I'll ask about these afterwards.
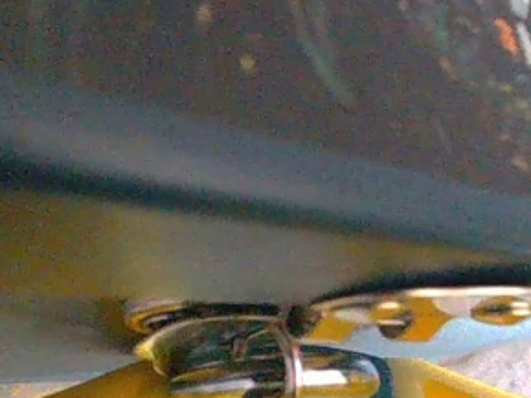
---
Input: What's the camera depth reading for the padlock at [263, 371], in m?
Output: 0.074
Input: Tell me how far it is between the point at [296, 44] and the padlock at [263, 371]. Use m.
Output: 0.041
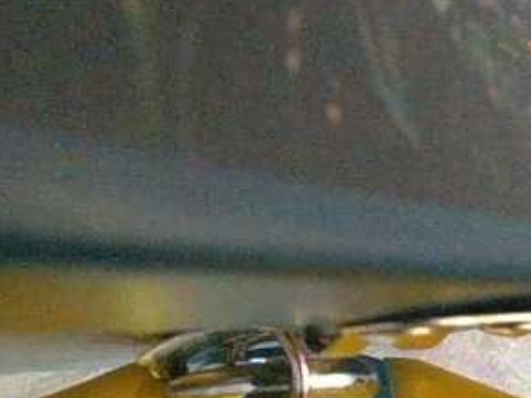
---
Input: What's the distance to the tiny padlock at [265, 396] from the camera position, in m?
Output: 0.076
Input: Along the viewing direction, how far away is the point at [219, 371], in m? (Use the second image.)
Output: 0.076
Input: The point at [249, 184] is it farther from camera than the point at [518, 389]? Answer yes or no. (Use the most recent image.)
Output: no
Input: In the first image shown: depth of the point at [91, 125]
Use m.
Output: 0.035
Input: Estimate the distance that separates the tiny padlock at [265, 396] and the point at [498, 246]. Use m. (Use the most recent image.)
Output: 0.032
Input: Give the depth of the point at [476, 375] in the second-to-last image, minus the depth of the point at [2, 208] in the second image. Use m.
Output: 0.183
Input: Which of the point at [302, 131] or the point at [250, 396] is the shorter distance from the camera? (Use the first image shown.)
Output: point at [302, 131]
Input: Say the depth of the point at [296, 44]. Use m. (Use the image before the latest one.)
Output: 0.043
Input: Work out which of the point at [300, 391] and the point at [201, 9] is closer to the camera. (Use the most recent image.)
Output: point at [201, 9]
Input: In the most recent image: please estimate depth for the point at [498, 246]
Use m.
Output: 0.054
